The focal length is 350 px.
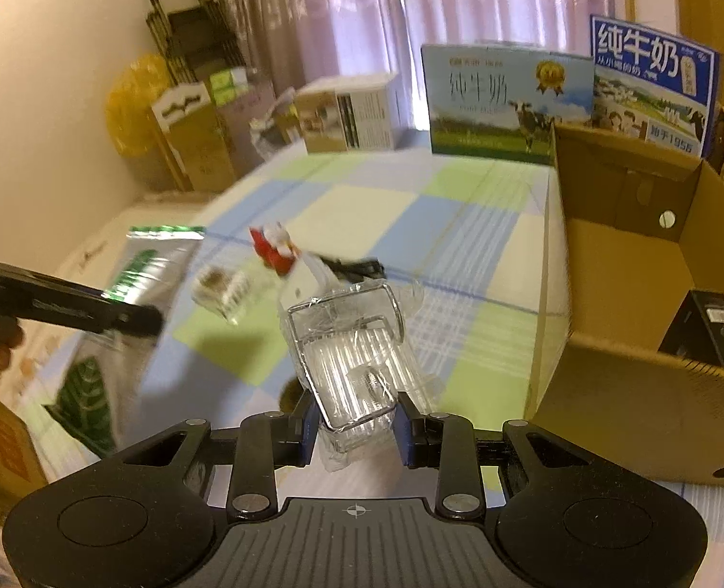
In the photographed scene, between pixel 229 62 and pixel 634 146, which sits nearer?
pixel 634 146

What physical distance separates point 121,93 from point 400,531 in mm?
1713

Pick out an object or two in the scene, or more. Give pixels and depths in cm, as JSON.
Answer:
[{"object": "cardboard box", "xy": [645, 394], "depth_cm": 12.9}]

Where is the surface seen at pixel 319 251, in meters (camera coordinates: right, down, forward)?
(-0.051, -0.052, 0.431)

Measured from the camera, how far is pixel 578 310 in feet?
0.982

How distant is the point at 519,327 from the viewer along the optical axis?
301mm

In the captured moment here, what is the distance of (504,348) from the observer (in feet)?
0.945

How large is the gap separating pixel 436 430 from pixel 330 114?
0.625 m

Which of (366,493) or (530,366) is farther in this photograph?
(530,366)

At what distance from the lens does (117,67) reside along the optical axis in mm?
1129

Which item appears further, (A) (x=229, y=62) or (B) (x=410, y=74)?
(A) (x=229, y=62)

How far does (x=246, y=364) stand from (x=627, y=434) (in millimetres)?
308

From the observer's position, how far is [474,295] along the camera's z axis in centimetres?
33.9

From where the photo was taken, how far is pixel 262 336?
0.343 metres

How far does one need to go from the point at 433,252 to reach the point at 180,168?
4.290ft

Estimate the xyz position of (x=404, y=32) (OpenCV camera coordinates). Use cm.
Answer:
(17.9, -108.9, 119.8)

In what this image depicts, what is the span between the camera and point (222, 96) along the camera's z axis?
1.284 meters

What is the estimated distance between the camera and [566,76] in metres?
0.398
